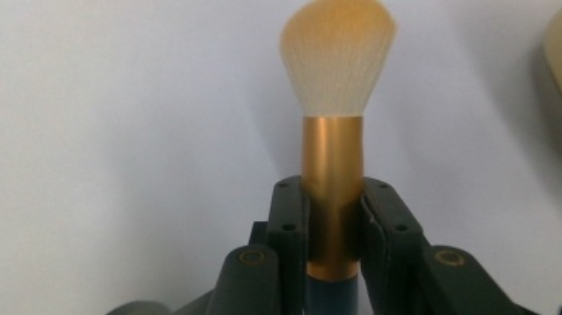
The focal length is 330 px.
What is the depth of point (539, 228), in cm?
14.1
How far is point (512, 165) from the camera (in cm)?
14.5
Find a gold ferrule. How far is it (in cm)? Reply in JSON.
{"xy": [333, 160], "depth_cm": 7.9}
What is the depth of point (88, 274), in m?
0.148
